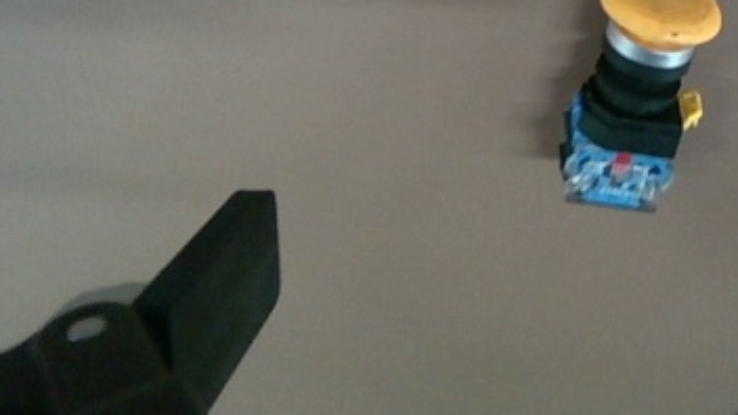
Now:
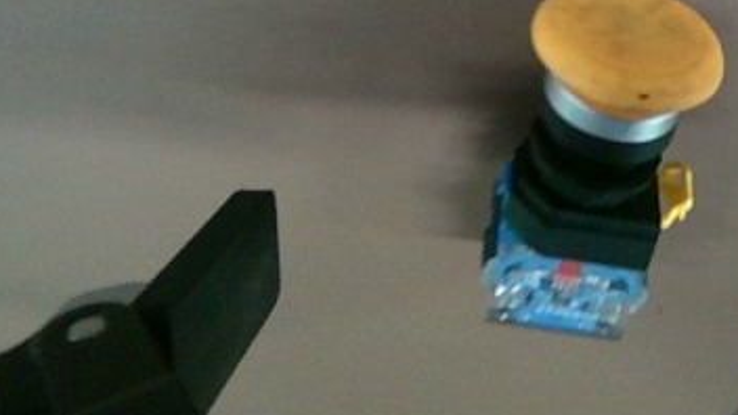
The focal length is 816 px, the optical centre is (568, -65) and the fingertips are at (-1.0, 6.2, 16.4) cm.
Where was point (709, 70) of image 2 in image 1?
[713, 21]
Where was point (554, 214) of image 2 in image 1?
[612, 120]
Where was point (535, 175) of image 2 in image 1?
[599, 95]
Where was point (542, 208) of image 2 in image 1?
[604, 116]
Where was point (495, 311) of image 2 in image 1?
[572, 194]
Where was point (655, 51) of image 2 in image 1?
[678, 7]
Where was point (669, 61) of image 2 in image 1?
[688, 14]
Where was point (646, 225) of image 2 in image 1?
[674, 126]
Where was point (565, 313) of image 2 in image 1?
[618, 193]
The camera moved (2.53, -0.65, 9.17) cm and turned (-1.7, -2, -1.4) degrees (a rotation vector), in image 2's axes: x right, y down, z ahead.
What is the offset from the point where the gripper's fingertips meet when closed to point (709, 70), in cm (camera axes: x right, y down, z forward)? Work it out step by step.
Same point in image 1: (713, 21)
Lens distortion: small
Corrected for the turn = (713, 21) rotated by (1.7, 2, 1.4) degrees = (740, 1)
Shift in y = 1 − 70 = -69 px
Pixels from centre = 1 − (-65) = 66 px
Depth = (focal length × move down − pixels from centre × move ahead) ÷ shift = (816 × (-0.65) − 66 × 9.17) ÷ (-69) = (-530.4 − 605.22) ÷ (-69) = -1135.62 ÷ (-69) = 16.5 cm
Right of the camera = (x − centre x) × depth ÷ focal length = (709 − 568) × 16.5 ÷ 816 = 2.9 cm
Down from the camera = (y − centre y) × depth ÷ focal length = (70 − (-65)) × 16.5 ÷ 816 = 2.7 cm
Offset = (right, down, depth) − fingertips = (2.9, 2.7, 16.5) − (-1.0, 6.2, 16.4) = (3.9, -3.5, 0.1) cm
If I closed now, would that point be between the fingertips? no
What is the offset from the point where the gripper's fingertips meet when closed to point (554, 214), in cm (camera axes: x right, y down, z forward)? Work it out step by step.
Same point in image 1: (612, 120)
Lens distortion: small
Corrected for the turn = (612, 120) rotated by (1.7, 2, 1.4) degrees = (636, 96)
Shift in y = 96 − 214 = -118 px
Pixels from centre = 96 − (-65) = 161 px
Depth = (focal length × move down − pixels from centre × move ahead) ÷ shift = (816 × (-0.65) − 161 × 9.17) ÷ (-118) = (-530.4 − 1476.37) ÷ (-118) = -2006.77 ÷ (-118) = 17.0 cm
Right of the camera = (x − centre x) × depth ÷ focal length = (554 − 568) × 17.0 ÷ 816 = -0.3 cm
Down from the camera = (y − centre y) × depth ÷ focal length = (214 − (-65)) × 17.0 ÷ 816 = 5.8 cm
Offset = (right, down, depth) − fingertips = (-0.3, 5.8, 17.0) − (-1.0, 6.2, 16.4) = (0.7, -0.4, 0.6) cm
If I closed now, would that point be between the fingertips? maybe
